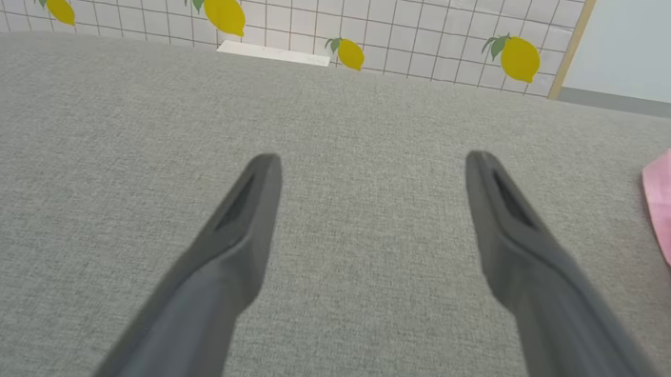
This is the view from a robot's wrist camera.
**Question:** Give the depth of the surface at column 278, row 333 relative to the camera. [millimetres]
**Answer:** The surface at column 278, row 333 sits about 197 mm away.

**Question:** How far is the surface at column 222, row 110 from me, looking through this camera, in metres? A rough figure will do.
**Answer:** Looks like 0.32 m.

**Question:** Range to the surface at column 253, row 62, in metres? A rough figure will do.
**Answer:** Maybe 0.40 m.

